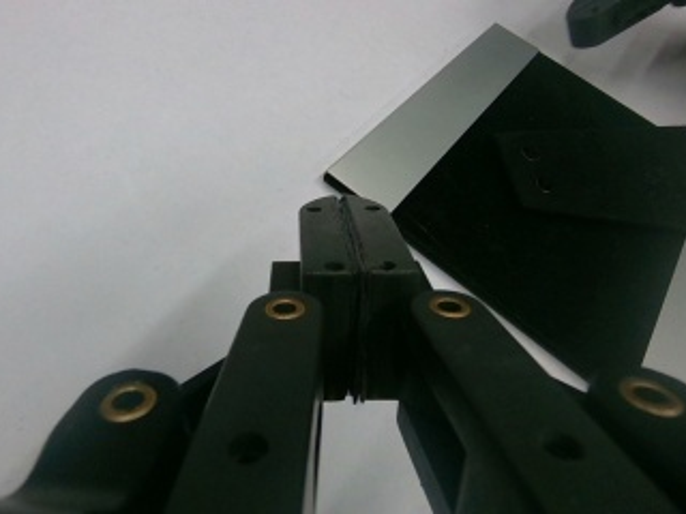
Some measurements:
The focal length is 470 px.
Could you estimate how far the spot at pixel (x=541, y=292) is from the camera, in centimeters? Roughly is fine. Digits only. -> 18
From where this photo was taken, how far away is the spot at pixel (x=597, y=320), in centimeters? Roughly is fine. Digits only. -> 18
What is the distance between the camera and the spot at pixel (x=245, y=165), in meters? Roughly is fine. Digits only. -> 0.17
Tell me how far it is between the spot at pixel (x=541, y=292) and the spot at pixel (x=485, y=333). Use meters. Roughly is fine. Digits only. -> 0.12
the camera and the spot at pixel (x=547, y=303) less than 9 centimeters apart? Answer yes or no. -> no
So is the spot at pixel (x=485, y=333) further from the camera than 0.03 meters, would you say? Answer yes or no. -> yes
